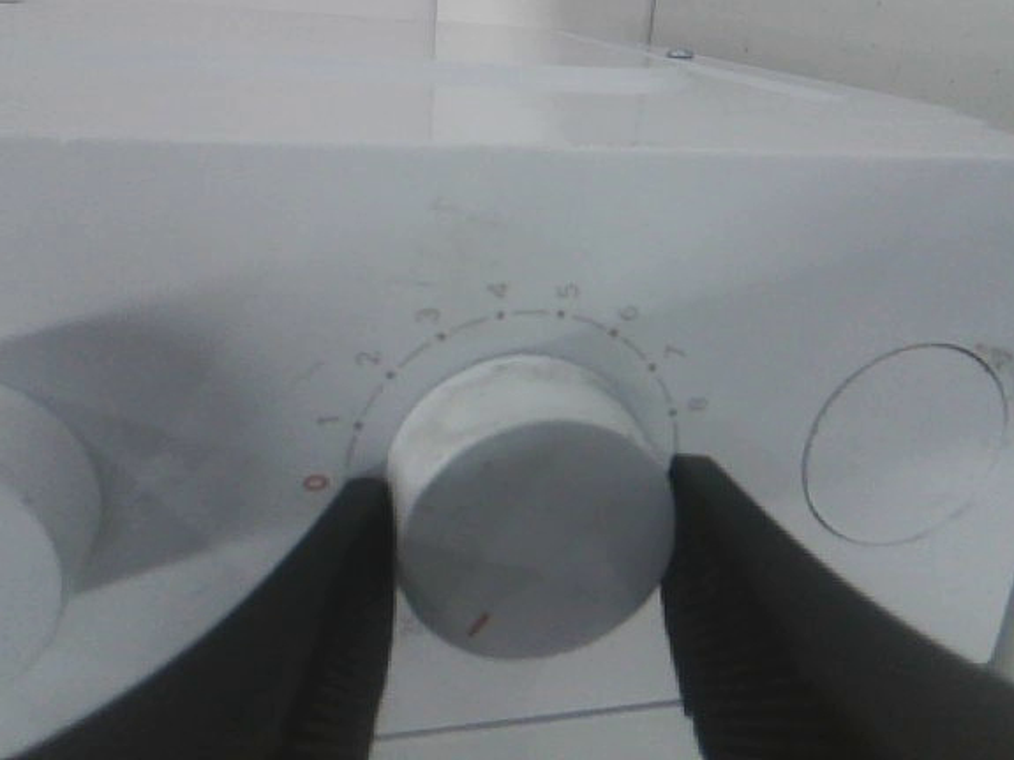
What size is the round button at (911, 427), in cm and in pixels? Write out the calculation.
True span ≈ 3.5 cm
Opposite edges: (839, 535), (965, 350)
Span in the image = √((965 − 839)² + (535 − 350)²) = 224 px
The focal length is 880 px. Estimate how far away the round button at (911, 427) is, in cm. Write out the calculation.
Depth = focal length × true span / span in the image = 880 × 3.5 / 224 = 13.8 cm
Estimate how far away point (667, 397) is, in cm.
12.7
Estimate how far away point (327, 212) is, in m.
0.108
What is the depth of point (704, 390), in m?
0.128
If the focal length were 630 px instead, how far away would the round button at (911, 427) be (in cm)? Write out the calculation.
Depth = focal length × true span / span in the image = 630 × 3.5 / 224 = 9.8 cm
